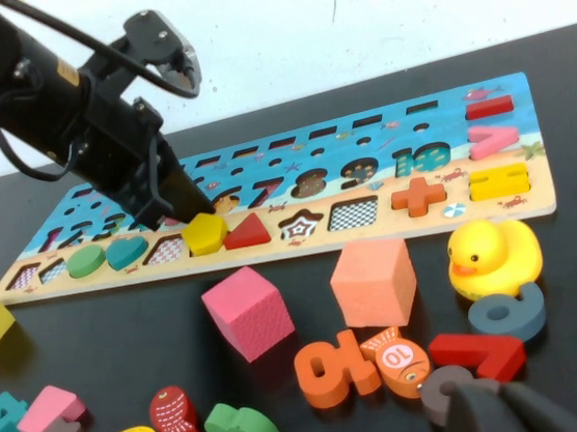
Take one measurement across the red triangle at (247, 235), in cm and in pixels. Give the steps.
Real span ~ 2.7 cm
Opposite edges: (227, 249), (263, 225)
Span in the image = sqrt((263 - 227)**2 + (249 - 225)**2) = 43 px
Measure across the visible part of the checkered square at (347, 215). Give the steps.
Real span ~ 2.7 cm
Opposite edges: (331, 219), (376, 210)
Span in the image = sqrt((376 - 331)**2 + (219 - 210)**2) = 46 px
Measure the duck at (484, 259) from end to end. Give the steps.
Real span ~ 4.1 cm
Opposite edges: (450, 262), (542, 255)
Span in the image = sqrt((542 - 450)**2 + (262 - 255)**2) = 92 px
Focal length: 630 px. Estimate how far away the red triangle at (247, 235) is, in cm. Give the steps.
Distance from the camera = focal length * real span / span in the image = 630 * 2.7 / 43 = 39.6 cm
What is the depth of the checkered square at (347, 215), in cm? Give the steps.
Distance from the camera = focal length * real span / span in the image = 630 * 2.7 / 46 = 37.0 cm
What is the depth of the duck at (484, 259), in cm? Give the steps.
Distance from the camera = focal length * real span / span in the image = 630 * 4.1 / 92 = 28.1 cm
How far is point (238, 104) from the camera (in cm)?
56.9
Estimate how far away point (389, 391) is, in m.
0.277
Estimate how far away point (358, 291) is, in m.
0.294
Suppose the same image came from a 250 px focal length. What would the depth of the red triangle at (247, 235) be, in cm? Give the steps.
Distance from the camera = focal length * real span / span in the image = 250 * 2.7 / 43 = 15.7 cm
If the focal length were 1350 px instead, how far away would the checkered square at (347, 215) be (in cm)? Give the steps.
Distance from the camera = focal length * real span / span in the image = 1350 * 2.7 / 46 = 79.2 cm
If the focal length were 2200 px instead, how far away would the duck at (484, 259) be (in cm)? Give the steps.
Distance from the camera = focal length * real span / span in the image = 2200 * 4.1 / 92 = 98.0 cm
